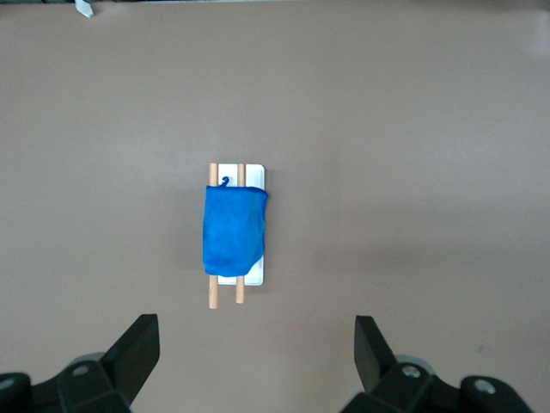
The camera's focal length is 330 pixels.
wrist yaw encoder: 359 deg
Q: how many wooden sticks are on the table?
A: Two sticks
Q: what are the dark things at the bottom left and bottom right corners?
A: They're the black fingers of the gripper.
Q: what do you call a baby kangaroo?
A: A joey
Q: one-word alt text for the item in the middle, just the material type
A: Cloth
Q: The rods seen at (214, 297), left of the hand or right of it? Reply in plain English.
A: Relative to the end effector, the rods seen at (214, 297) falls on the left.
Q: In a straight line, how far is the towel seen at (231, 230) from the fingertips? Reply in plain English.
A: The separation between the fingertips and the towel seen at (231, 230) measures 15.3 inches.
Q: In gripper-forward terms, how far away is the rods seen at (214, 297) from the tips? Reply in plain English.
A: The approach depth from the fingertips to the rods seen at (214, 297) is about 15.2 inches.
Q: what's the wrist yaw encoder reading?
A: 359 degrees
